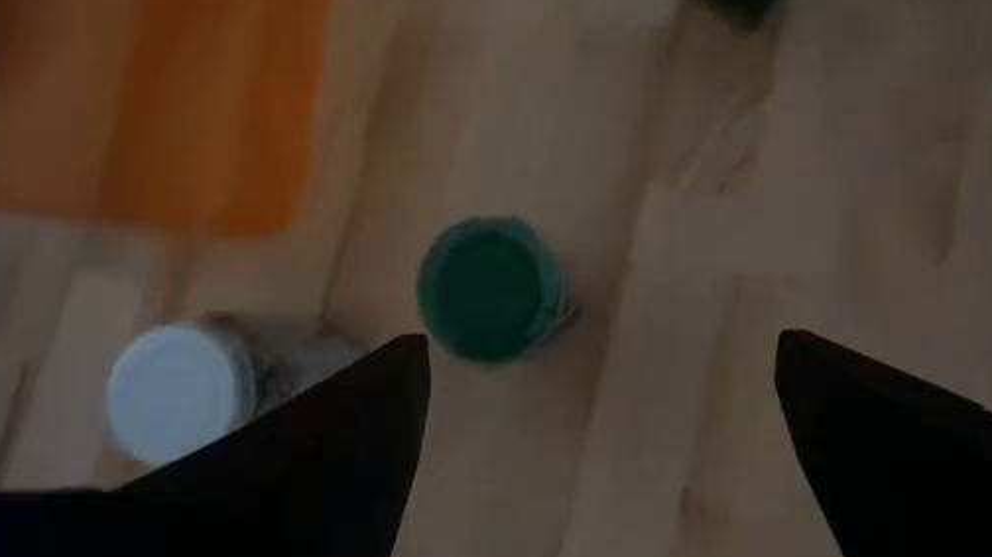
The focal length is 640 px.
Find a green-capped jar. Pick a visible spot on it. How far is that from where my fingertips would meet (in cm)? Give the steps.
Where the fingertips would meet: at (606, 365), depth ~ 11.0 cm
Green-capped jar: at (489, 288), depth ~ 19.4 cm
Ahead = object depth - fingertip depth = 19.4 - 11.0 = 8.4 cm
Right of the fingertips ~ -2.8 cm
Down from the fingertips ~ -0.9 cm
Total distance = sqrt(ahead**2 + right**2 + down**2) = sqrt(8.4**2 + (-2.8)**2 + (-0.9)**2) = 8.9 cm
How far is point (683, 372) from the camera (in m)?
0.29
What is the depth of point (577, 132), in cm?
30.8
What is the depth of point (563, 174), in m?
0.31
